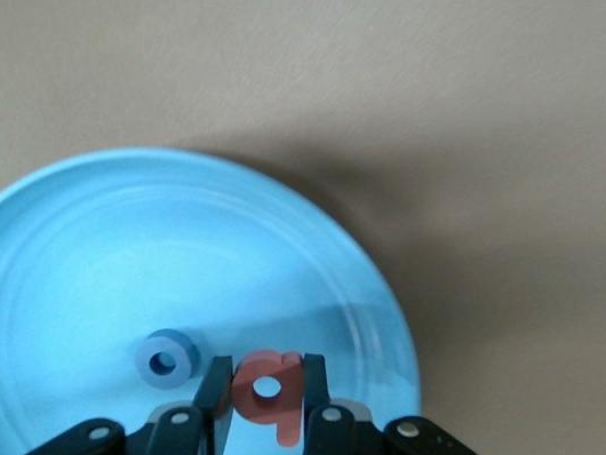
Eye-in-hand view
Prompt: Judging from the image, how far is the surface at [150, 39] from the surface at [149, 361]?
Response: 5.2 in

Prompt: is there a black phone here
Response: nope

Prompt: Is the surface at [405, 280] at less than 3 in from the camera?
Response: nope

